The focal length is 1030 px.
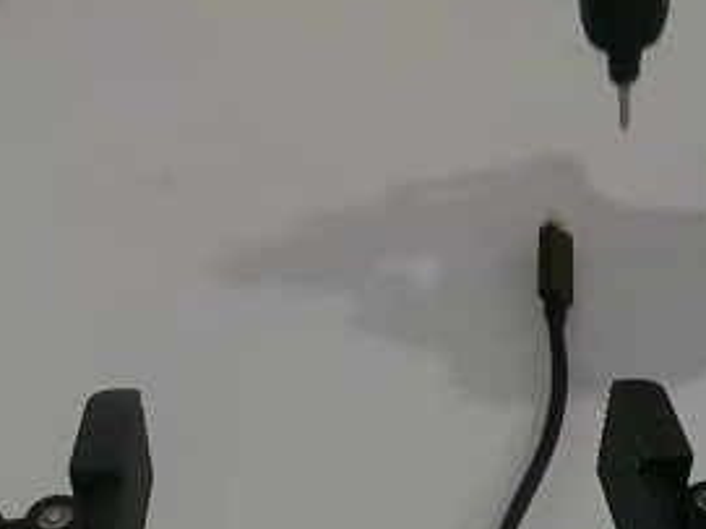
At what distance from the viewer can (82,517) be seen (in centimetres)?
15.3

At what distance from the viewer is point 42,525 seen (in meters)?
0.152

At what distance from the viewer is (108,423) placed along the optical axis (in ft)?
0.553

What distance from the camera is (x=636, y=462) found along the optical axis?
0.162 metres
